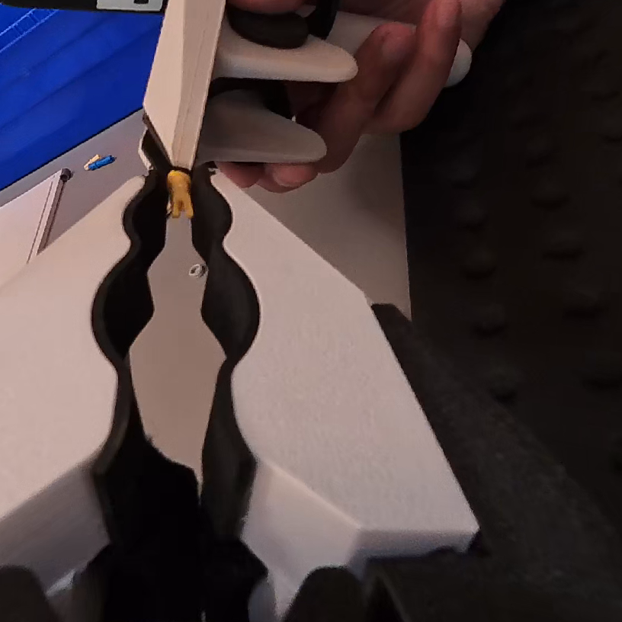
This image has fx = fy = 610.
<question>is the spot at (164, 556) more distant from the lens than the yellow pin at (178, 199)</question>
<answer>Yes</answer>
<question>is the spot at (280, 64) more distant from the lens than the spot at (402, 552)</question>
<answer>Yes</answer>
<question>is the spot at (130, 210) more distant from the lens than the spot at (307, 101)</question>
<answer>No</answer>
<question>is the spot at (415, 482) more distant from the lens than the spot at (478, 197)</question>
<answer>No</answer>
